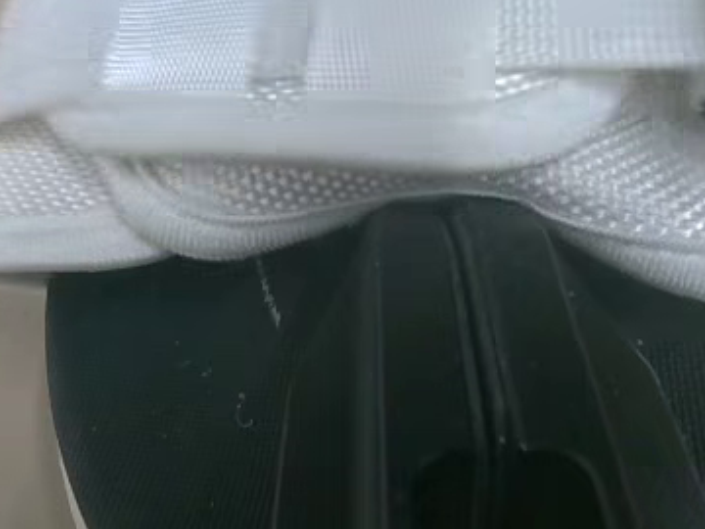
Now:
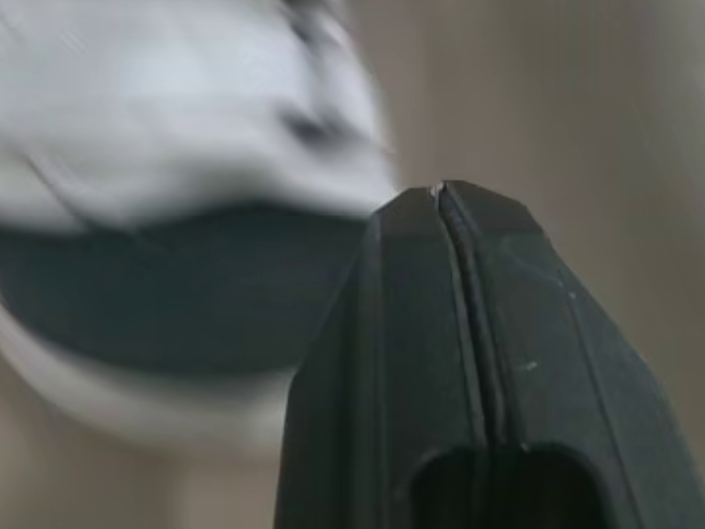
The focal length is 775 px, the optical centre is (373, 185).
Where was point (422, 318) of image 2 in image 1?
on the gripper
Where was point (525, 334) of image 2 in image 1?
on the gripper
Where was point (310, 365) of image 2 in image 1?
on the gripper
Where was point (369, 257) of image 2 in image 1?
on the gripper
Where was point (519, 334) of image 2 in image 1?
on the gripper
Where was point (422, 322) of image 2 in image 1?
on the gripper
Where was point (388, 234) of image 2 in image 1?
on the gripper
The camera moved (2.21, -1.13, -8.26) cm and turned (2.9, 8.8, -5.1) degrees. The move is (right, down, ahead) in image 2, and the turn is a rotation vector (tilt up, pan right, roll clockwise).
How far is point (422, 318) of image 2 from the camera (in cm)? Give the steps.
In image 1: it moves with the camera, so can't triangulate
Depth by eye ≈ 6.5 cm
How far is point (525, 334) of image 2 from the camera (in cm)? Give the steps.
In image 1: it moves with the camera, so can't triangulate
Depth by eye ≈ 6.4 cm
